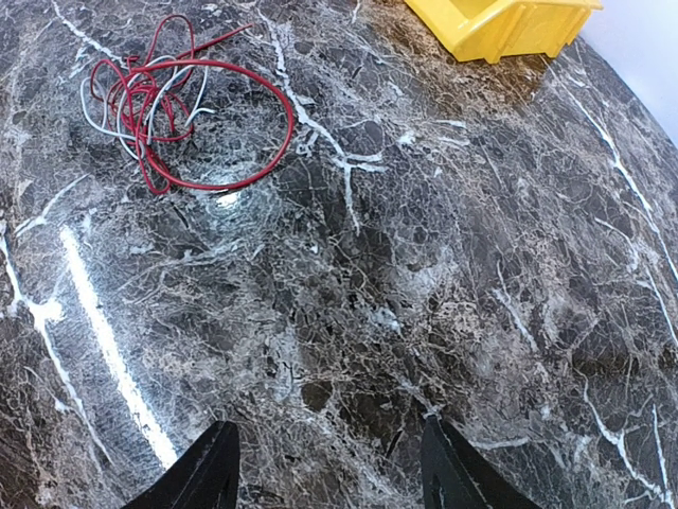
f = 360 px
Distance of the point at (602,239) from the lens? In cm, please. ~22.1 cm.
How far from the camera would you say the point at (269,191) is? In cm, please. ~21.2 cm.
Depth to the point at (465,218), please. In cm, please. ~21.5 cm.
